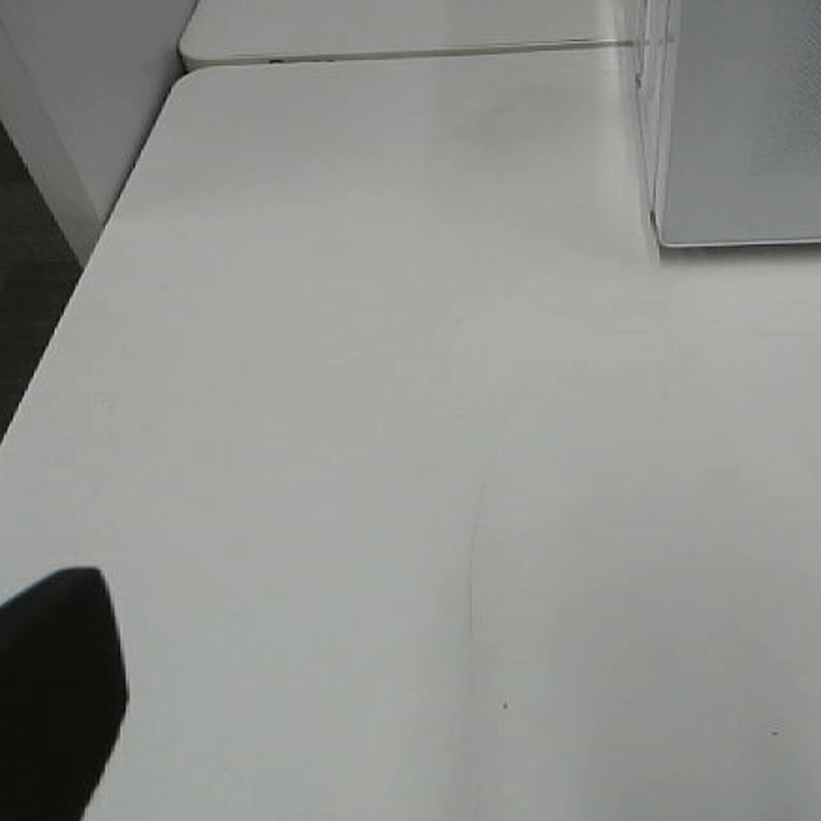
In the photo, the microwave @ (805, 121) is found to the right of the gripper.
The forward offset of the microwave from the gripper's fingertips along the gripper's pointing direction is 37.9 cm.
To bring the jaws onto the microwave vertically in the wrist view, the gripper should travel 4.2 cm up.
